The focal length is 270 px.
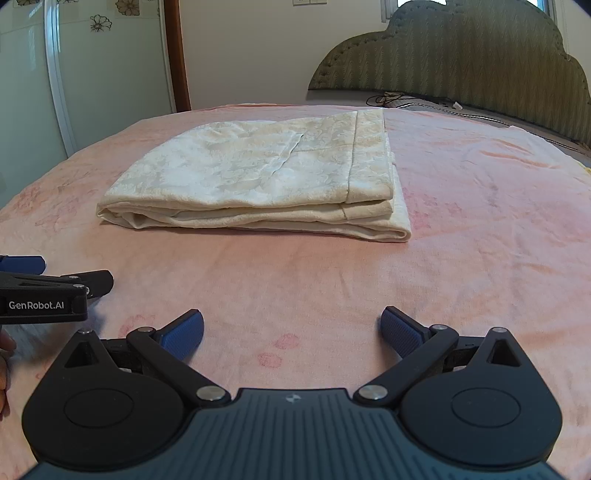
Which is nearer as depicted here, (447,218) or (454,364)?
(454,364)

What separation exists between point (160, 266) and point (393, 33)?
149.3 centimetres

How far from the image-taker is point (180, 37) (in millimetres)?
1044

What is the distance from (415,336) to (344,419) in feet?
0.196

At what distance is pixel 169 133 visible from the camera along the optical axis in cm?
49.9

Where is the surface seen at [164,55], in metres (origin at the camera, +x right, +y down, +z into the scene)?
(-0.704, -1.033, 1.053)

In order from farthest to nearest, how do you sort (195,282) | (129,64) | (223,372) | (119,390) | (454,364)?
(129,64), (195,282), (223,372), (454,364), (119,390)

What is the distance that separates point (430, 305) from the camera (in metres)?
0.147

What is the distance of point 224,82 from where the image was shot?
1.247m

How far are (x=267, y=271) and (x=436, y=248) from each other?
0.404 ft

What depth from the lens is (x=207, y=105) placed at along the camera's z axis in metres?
1.326

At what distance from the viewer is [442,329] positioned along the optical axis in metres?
0.091

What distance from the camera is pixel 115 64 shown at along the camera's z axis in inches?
31.74

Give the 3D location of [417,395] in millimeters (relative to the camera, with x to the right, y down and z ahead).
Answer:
(28, 34, 54)

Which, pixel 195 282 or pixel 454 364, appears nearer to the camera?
pixel 454 364

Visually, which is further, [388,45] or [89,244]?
[388,45]

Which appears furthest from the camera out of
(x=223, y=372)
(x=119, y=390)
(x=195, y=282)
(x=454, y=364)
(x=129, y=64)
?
(x=129, y=64)

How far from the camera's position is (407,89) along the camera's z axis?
117.0 cm

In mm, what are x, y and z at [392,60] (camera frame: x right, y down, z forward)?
(475, -970, 1091)

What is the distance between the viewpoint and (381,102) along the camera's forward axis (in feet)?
3.784

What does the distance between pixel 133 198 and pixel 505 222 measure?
34.1cm

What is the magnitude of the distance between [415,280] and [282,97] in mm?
1441

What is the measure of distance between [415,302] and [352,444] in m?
0.124
